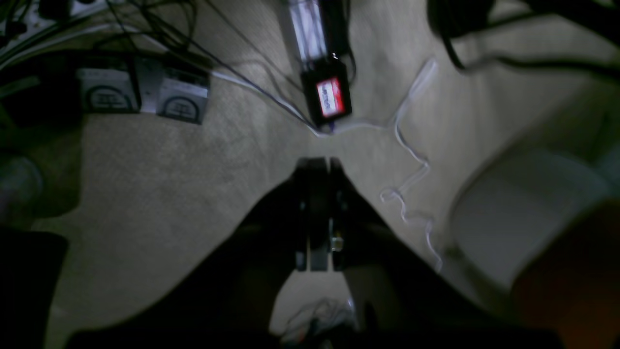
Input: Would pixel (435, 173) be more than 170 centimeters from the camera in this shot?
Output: no
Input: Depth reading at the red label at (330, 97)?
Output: 60.4 centimeters
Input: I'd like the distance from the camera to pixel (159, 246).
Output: 74.4 centimeters
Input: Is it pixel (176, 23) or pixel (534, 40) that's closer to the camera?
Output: pixel (176, 23)
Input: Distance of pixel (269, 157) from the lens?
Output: 73.2 centimeters
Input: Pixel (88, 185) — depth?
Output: 58.1 centimeters
